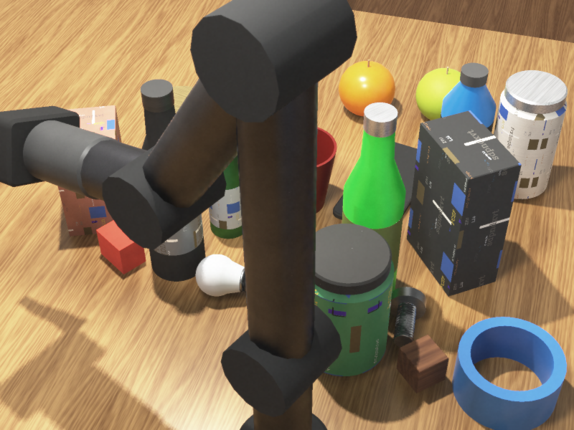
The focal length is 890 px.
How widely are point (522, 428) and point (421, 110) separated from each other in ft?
1.556

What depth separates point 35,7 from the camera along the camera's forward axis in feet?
4.583

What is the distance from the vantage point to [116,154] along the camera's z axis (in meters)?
0.690

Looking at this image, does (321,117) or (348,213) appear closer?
(348,213)

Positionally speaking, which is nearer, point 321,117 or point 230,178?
point 230,178

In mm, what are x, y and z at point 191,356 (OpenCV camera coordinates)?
(-95, 141, 886)

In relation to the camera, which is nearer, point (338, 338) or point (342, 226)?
point (338, 338)

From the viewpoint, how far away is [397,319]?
2.912 ft

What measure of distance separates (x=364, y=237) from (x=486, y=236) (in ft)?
0.497

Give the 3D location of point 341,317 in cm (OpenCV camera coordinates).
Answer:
(4.9, 9.3, 80.2)

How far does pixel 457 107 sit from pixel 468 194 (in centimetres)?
18.4

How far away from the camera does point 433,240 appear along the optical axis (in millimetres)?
941

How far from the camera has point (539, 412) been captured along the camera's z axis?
80.5 cm

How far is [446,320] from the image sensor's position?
91.8 cm

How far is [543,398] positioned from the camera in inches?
31.13

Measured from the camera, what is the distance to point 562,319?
91.8cm

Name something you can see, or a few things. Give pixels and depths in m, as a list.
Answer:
- block [120,248]: 0.948 m
- jar [532,126]: 0.976 m
- bolt [406,312]: 0.889 m

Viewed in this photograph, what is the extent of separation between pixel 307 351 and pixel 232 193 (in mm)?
335
